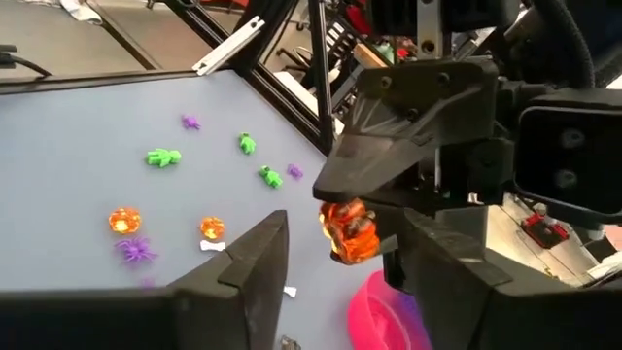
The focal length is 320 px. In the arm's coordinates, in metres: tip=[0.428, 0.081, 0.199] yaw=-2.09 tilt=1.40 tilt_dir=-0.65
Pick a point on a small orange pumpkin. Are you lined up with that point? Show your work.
Small orange pumpkin: at (347, 231)
Going straight down, the gripper lands at: (339, 228)
Offset right in the picture ≈ -0.004 m
Offset up in the picture ≈ -0.011 m
Picture right, in the arm's axes = (cos(yaw), sin(yaw)) = (cos(-2.09), sin(-2.09)) = (-0.496, -0.868)
Picture up, in the arm's axes = (-sin(yaw), cos(yaw)) = (0.868, -0.496)
Move = offset right · picture right + offset up · picture up = -0.004 · (-0.496, -0.868) + (-0.011) · (0.868, -0.496) = (-0.008, 0.009) m
Goal = tip + move = (0.428, 0.081) + (-0.008, 0.009) = (0.420, 0.090) m
Distance to move = √((-0.008)² + 0.009²) = 0.012 m
Lined up (within 0.02 m)? 0.012 < 0.02, so yes
